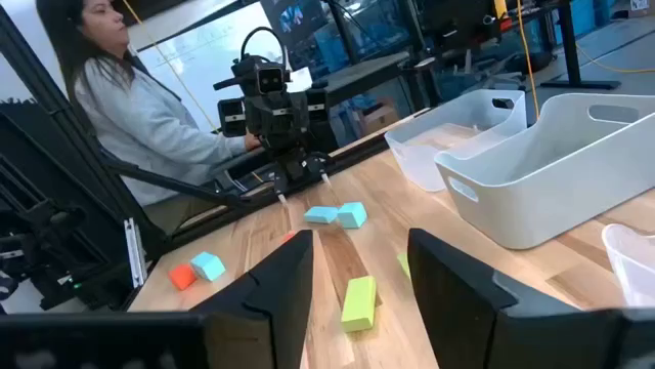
> If the camera fired its flash, would the red-orange cube at pixel (182, 277) catch more of that light than the lime green block at pixel (358, 316)?
no
> Which appears later when sweeping across the photo from right to left, the lime green block at pixel (358, 316) or the red-orange cube at pixel (182, 277)?
the red-orange cube
> Numbering the items starting from the image's left edge, which gets number 1, the lime green block at pixel (358, 316) or the red-orange cube at pixel (182, 277)?
the red-orange cube
